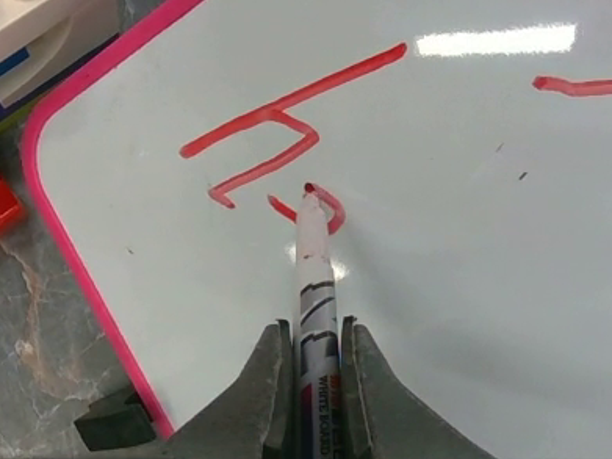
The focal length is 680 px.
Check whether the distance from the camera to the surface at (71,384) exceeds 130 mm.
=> Yes
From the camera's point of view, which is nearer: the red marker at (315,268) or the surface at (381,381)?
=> The surface at (381,381)
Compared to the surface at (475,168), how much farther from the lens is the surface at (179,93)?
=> About 29 mm
